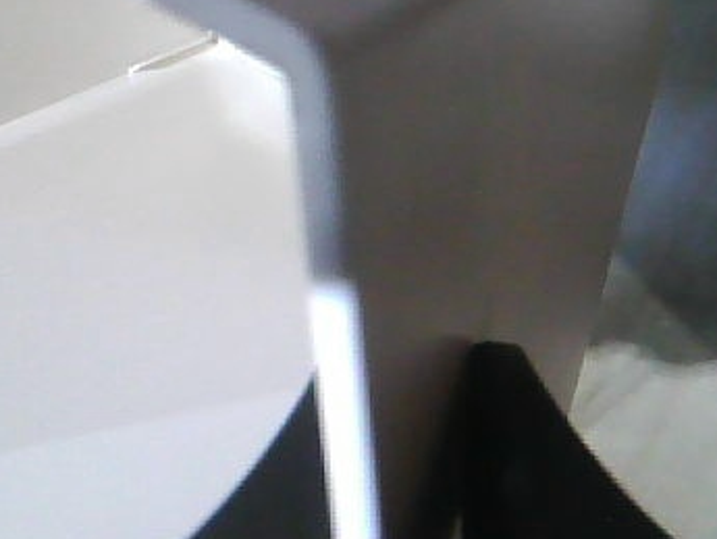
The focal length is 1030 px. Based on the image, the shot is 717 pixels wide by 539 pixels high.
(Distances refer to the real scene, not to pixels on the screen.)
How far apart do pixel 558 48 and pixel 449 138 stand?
1.91 inches

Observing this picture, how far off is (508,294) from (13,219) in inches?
11.73

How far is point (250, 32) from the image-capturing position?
7.4cm

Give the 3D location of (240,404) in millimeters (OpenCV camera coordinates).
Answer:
(-36, 40, 323)

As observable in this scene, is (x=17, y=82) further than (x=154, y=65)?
No

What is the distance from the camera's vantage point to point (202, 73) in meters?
0.560

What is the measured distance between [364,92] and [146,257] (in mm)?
313

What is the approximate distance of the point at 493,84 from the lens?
0.361 ft

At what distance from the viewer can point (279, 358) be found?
338 millimetres

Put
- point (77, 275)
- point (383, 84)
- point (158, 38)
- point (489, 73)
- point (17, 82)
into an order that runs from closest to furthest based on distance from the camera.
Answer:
point (383, 84) < point (489, 73) < point (77, 275) < point (17, 82) < point (158, 38)

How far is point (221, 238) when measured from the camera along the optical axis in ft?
1.334

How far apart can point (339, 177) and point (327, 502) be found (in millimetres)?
27

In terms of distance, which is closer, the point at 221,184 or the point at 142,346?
the point at 142,346

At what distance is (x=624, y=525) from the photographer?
8.1 centimetres

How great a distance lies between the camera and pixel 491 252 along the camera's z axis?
12.6 centimetres

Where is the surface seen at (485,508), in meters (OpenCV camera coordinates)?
(0.012, 0.022, 0.097)

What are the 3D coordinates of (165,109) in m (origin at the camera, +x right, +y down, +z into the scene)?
(-0.094, -0.079, 0.507)

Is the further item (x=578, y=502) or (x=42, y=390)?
(x=42, y=390)

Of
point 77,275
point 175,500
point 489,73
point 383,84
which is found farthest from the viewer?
point 77,275

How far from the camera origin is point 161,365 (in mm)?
330

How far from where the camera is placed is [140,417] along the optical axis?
31.2 centimetres

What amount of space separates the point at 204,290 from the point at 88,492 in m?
0.097

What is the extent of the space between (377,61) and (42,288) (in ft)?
0.976
